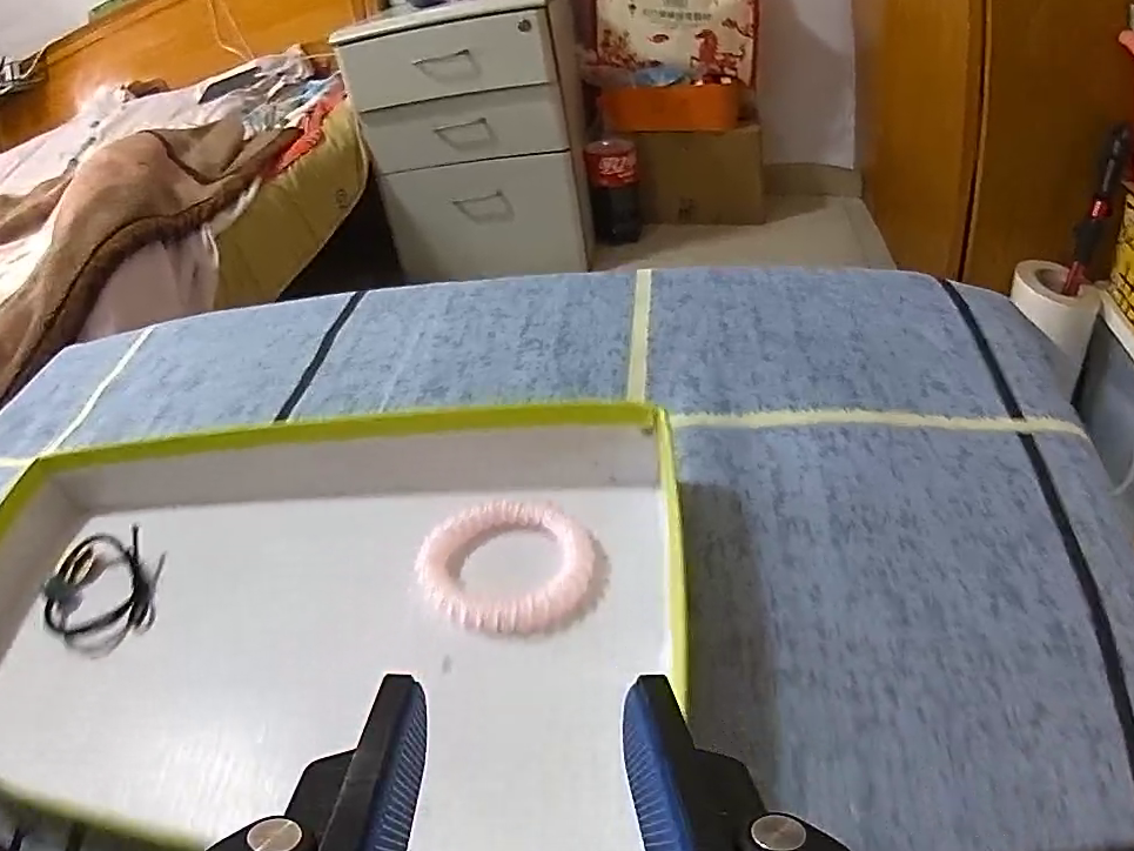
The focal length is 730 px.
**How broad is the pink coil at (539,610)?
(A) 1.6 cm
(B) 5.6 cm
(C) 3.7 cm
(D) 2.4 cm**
(B)

